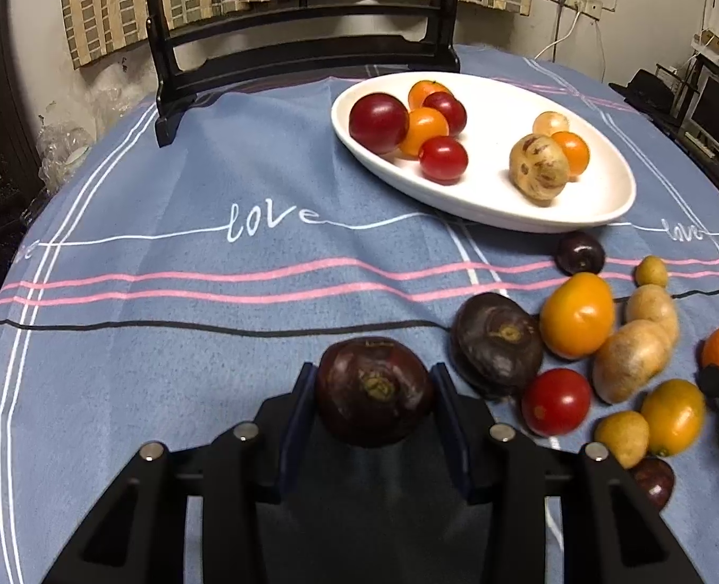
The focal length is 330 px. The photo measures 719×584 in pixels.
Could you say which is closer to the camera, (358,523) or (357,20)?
(358,523)

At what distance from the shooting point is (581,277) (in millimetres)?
128

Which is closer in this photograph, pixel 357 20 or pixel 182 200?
pixel 182 200

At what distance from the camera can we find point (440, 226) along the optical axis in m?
0.18

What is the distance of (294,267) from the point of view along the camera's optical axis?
168mm

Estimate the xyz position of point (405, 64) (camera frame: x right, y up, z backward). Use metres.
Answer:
(0.055, 0.289, -0.340)

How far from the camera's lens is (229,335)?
0.15 metres

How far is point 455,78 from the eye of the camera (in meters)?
0.29

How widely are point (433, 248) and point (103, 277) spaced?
0.681 feet

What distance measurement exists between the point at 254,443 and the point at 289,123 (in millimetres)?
266

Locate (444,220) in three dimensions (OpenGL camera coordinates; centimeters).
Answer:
(5.1, 4.3, -18.8)

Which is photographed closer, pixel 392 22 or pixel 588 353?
pixel 588 353

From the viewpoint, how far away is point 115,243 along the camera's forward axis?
18.3 cm

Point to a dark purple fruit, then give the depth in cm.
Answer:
(376, 390), 10.3 cm

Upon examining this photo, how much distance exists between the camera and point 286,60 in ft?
1.02

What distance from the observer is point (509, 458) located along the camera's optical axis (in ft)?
0.22

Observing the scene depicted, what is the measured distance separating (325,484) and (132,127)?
425mm

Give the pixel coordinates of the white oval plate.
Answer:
(607,199)

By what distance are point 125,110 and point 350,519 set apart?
1.29 metres
